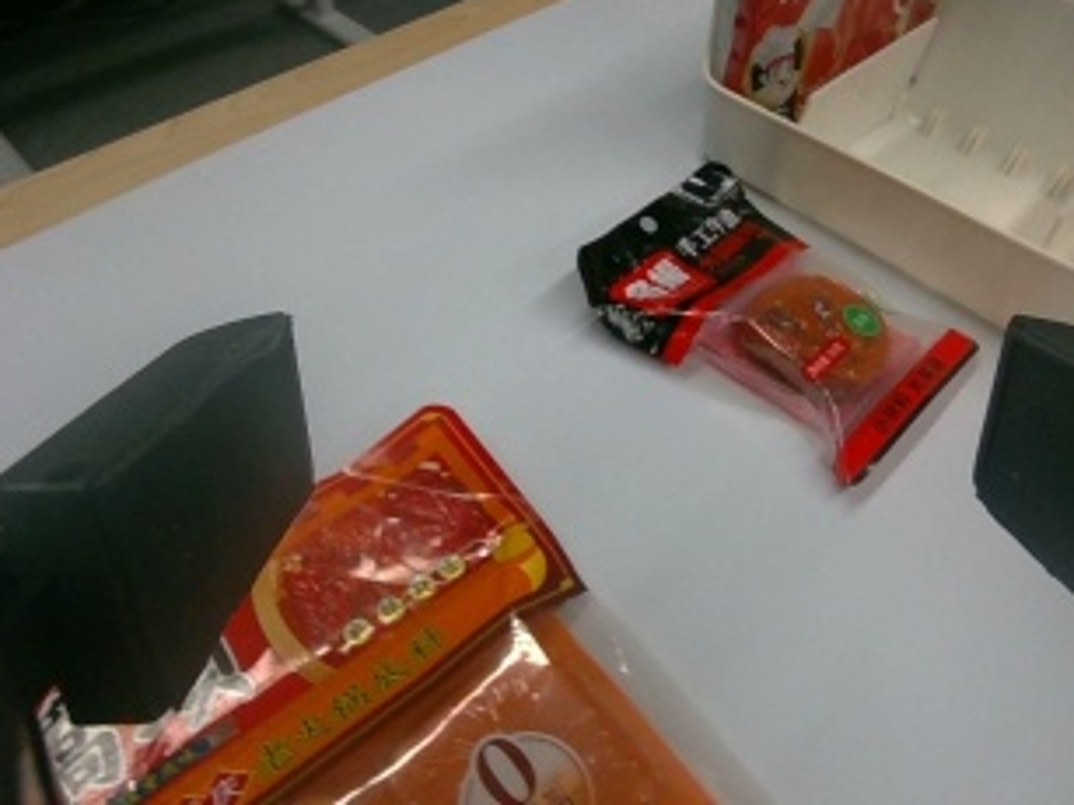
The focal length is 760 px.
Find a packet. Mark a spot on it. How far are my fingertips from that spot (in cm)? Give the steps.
Where the fingertips would meet: at (627, 352), depth ≈ 10.8 cm
Packet: at (704, 281), depth ≈ 33.8 cm
Ahead = object depth − fingertip depth = 33.8 − 10.8 = 23.0 cm
Right of the fingertips ≈ 4.4 cm
Down from the fingertips ≈ -4.2 cm
Straight-line distance = √(ahead² + right² + down²) = √(23.0² + 4.4² + (-4.2)²) = 23.8 cm
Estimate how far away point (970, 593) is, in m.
0.264
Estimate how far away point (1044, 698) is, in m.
0.242
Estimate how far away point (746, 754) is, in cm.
22.6
